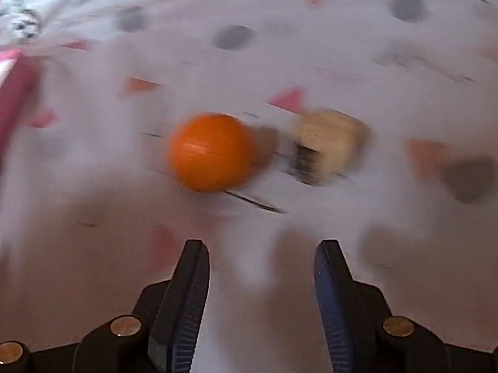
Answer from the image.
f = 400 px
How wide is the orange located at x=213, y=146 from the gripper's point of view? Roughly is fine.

4 cm.

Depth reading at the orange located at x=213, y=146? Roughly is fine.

18 cm.

